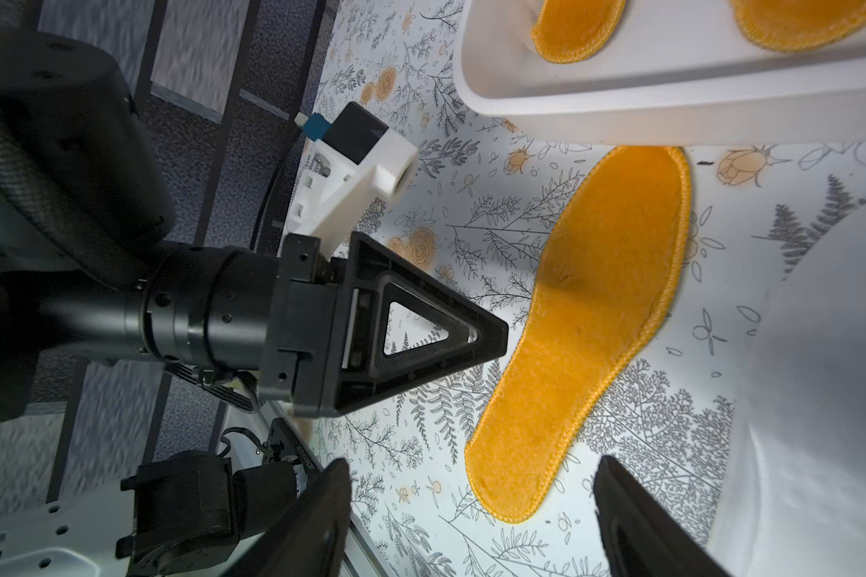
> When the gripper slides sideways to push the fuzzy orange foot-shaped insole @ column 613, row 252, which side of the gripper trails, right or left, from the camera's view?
left
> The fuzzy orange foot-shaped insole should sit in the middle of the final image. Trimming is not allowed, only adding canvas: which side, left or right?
right
